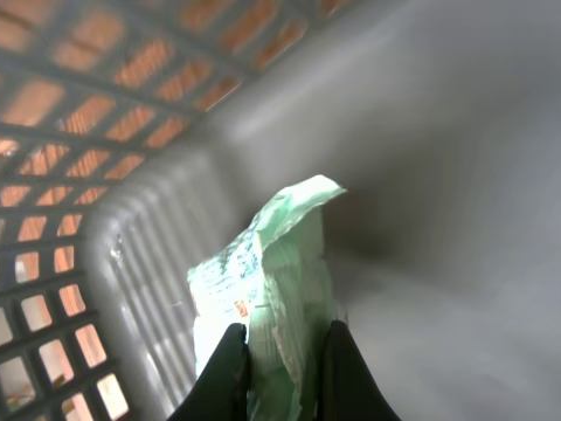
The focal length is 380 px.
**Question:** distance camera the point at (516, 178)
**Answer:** The point at (516, 178) sits about 15.6 cm away.

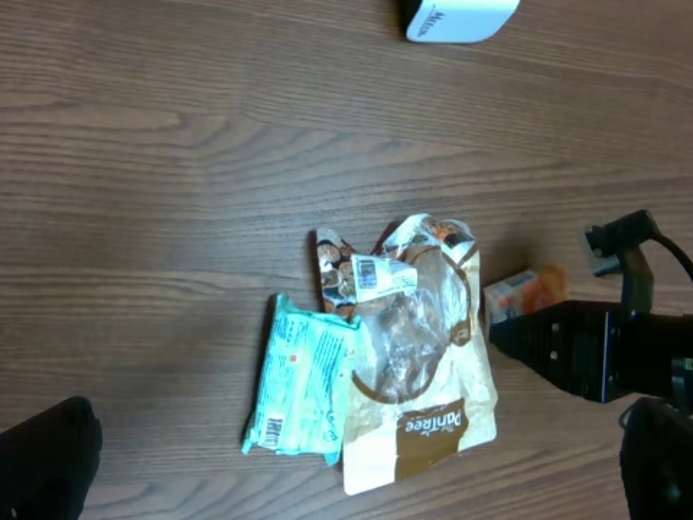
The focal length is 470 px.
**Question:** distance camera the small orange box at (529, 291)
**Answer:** The small orange box at (529, 291) sits about 42.1 cm away.

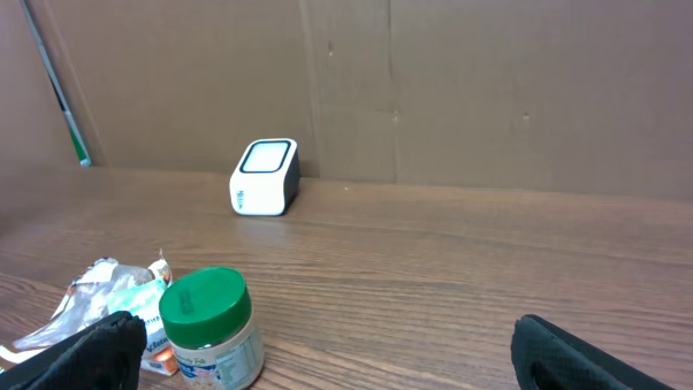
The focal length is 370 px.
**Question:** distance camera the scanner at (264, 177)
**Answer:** The scanner at (264, 177) sits about 56.4 cm away.

